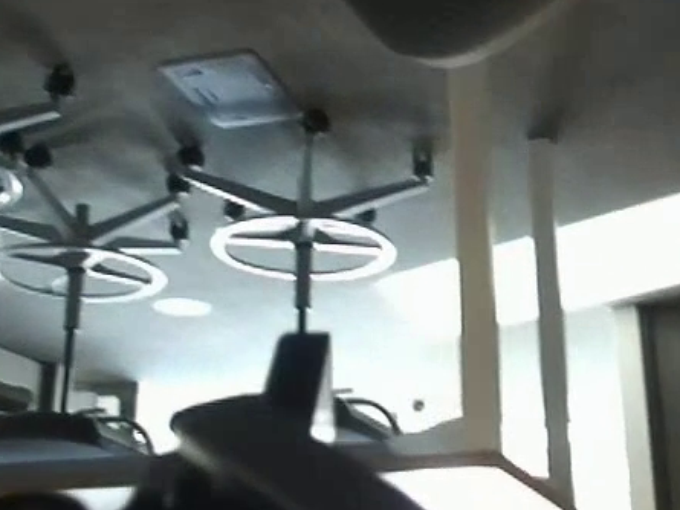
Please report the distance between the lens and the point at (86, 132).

3137 mm

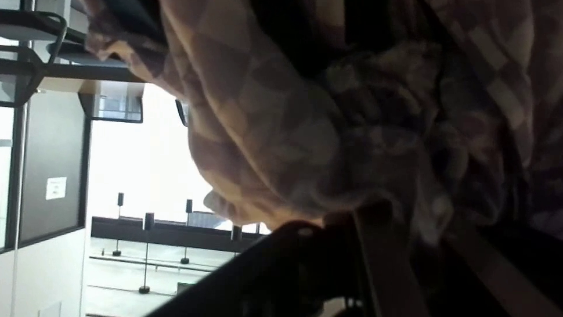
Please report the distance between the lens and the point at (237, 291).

93 mm

